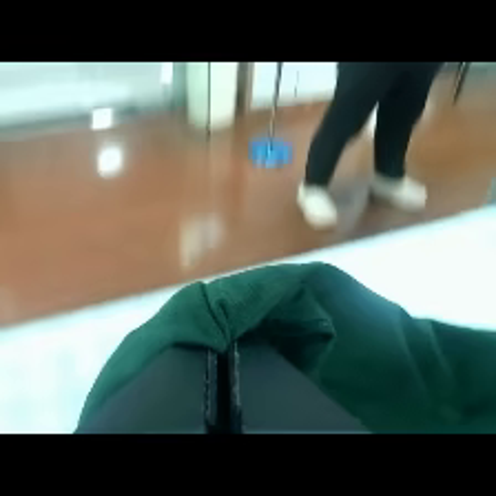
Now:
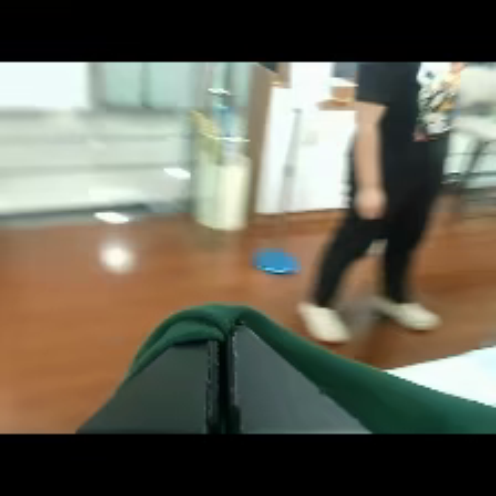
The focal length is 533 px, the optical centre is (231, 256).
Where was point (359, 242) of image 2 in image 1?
[355, 125]
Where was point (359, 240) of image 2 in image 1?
[355, 122]
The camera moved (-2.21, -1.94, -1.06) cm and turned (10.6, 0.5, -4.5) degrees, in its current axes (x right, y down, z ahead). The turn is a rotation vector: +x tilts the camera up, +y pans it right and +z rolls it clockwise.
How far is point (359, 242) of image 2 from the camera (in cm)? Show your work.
Match in image 1: (355, 125)
Lens distortion: small
With the camera's turn undone = (355, 125) rotated by (-10.6, -0.5, 4.5) degrees = (353, 236)
Shift in x = 353 − 359 = -6 px, too small to triangulate
Depth by eye ≈ 163.5 cm
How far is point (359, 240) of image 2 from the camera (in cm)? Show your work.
Match in image 1: (355, 122)
Lens distortion: small
With the camera's turn undone = (355, 122) rotated by (-10.6, -0.5, 4.5) degrees = (353, 233)
Shift in y = 233 − 240 = -7 px, too small to triangulate
Depth by eye ≈ 162.7 cm
